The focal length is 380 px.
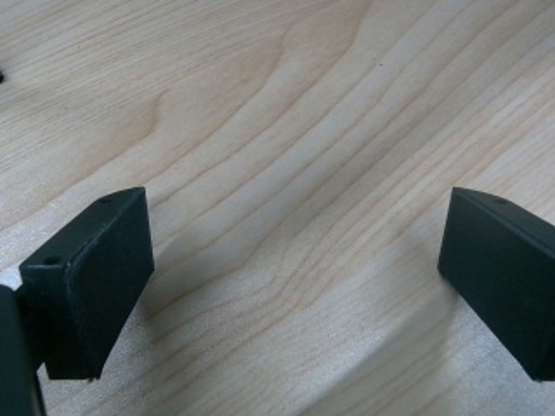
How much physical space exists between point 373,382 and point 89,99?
0.491ft

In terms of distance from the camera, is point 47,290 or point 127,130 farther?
point 127,130

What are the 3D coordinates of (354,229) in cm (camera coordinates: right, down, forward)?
(2.8, 0.8, 13.9)

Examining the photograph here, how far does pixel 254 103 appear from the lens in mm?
156

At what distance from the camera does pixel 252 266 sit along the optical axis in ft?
0.436

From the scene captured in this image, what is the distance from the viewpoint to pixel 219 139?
0.486ft

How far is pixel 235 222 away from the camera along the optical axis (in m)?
0.138

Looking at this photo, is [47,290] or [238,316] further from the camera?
[238,316]

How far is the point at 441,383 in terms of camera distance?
11.9 centimetres

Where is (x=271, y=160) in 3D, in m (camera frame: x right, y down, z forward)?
(-0.003, -0.018, 0.146)

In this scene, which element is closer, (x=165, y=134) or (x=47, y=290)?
(x=47, y=290)

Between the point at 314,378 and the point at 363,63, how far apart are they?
13.0cm

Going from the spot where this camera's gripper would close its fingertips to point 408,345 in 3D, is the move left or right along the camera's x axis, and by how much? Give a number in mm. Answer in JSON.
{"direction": "right", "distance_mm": 37}

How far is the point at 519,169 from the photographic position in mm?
151

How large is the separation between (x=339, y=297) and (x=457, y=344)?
41mm

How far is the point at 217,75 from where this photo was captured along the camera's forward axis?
161 mm

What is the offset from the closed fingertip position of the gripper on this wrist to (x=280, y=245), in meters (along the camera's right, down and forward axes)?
(-0.005, 0.006, 0.022)

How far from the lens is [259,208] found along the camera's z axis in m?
0.140

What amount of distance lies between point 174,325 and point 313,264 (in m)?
0.051

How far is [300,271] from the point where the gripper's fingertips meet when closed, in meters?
0.024

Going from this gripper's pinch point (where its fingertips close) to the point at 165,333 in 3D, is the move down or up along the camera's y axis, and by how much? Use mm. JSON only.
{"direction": "down", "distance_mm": 34}

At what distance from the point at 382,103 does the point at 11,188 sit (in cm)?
14.8

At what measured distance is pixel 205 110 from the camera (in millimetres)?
153

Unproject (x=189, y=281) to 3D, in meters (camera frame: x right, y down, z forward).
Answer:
(-0.030, 0.026, 0.130)

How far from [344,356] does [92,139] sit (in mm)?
121
